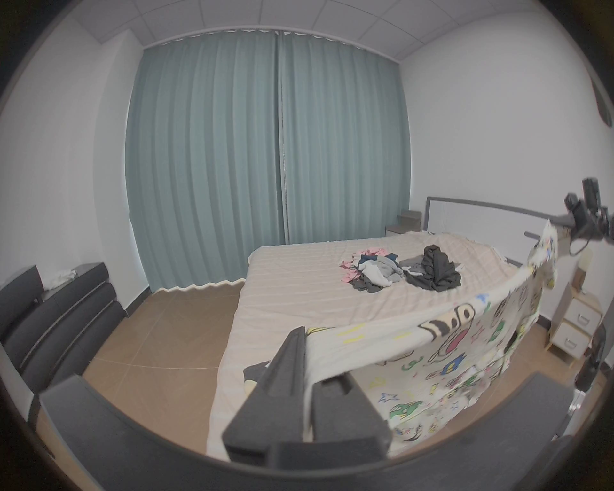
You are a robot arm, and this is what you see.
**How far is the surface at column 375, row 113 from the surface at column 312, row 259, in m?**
1.912 m

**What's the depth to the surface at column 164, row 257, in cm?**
140.8 cm

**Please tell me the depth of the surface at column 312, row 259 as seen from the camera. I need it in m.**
1.173 m

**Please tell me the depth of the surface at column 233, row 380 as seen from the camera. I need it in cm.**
34.1 cm

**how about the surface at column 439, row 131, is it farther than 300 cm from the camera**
no

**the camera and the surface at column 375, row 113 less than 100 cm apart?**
no

